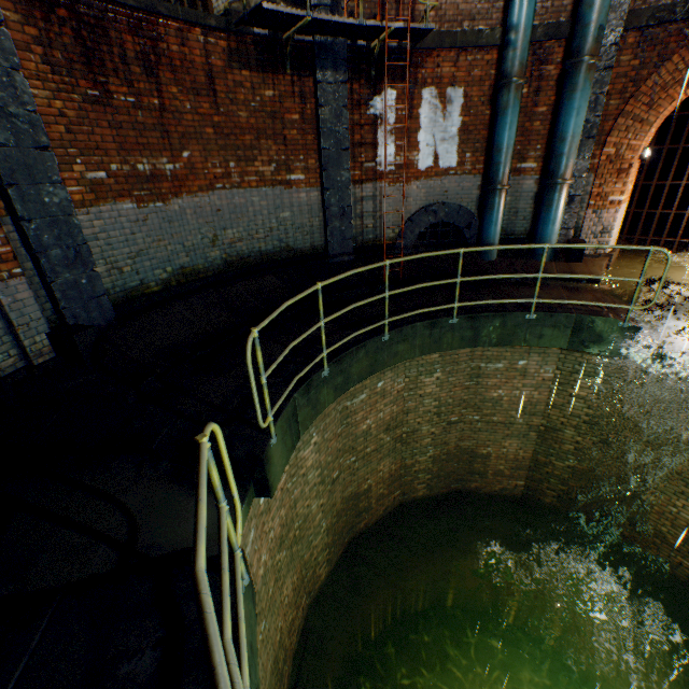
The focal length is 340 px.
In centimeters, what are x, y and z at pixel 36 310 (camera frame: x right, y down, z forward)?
(-397, -44, 443)

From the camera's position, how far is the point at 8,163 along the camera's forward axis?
3.95m

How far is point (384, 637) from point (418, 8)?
16269 millimetres

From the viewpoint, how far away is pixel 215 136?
6.27 metres

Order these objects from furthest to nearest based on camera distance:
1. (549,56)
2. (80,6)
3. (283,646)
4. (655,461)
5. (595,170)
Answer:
1. (595,170)
2. (549,56)
3. (655,461)
4. (283,646)
5. (80,6)

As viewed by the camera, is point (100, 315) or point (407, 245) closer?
point (100, 315)

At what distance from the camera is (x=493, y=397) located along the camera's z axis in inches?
297

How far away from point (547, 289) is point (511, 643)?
10831 mm

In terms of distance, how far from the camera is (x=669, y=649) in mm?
7297

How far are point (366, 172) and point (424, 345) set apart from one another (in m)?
4.51

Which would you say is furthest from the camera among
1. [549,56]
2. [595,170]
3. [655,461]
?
[595,170]

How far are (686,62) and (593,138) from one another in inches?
64.9

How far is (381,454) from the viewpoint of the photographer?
24.4ft

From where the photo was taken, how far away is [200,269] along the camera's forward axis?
22.1 feet

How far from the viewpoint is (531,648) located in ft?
33.6

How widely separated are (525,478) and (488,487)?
0.92m

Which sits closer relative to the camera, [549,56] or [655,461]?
[655,461]

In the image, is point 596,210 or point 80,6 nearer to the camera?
point 80,6

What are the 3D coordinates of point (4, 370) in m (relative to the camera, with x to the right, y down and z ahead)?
(-4.22, 0.33, 4.28)

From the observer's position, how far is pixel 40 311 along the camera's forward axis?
448 cm

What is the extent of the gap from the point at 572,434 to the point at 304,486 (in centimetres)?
583

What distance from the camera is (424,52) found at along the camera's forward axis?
7328mm

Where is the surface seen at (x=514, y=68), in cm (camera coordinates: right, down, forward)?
(344, -560, 698)
